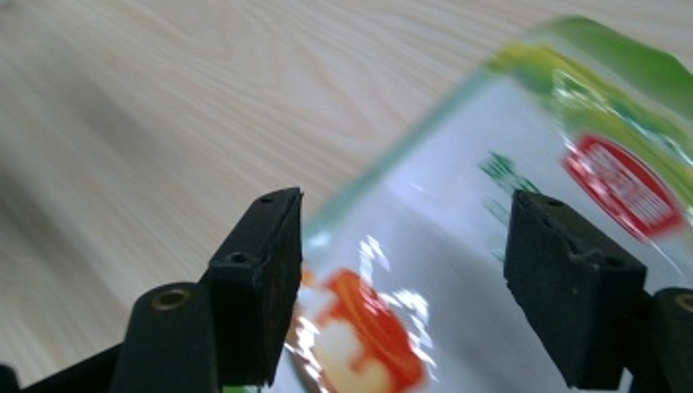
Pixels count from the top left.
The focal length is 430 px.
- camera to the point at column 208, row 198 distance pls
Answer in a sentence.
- The camera's distance to the point at column 208, row 198 comes out to 8.1 inches.
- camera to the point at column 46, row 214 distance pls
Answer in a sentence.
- The camera's distance to the point at column 46, row 214 comes out to 9.1 inches.
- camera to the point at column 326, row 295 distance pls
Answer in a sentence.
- The camera's distance to the point at column 326, row 295 comes out to 5.1 inches.
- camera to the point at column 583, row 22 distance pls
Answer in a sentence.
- The camera's distance to the point at column 583, row 22 comes out to 7.1 inches.
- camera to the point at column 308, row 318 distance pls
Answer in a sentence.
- The camera's distance to the point at column 308, row 318 comes out to 5.1 inches.
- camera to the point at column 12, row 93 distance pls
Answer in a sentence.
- The camera's distance to the point at column 12, row 93 comes out to 10.5 inches.
